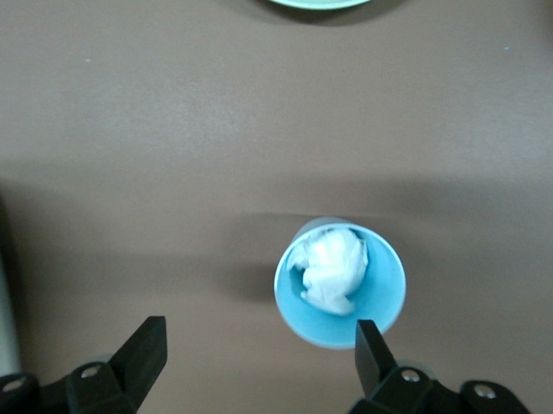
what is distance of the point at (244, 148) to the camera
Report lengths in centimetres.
~27.5cm
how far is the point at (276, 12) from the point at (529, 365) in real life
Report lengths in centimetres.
~35.8cm
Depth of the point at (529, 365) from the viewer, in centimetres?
~29.0cm
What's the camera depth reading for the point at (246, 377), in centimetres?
~30.4cm
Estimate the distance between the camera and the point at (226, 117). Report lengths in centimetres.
~27.2cm
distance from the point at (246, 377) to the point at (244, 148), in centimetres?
~20.0cm
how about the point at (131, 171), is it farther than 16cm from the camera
yes
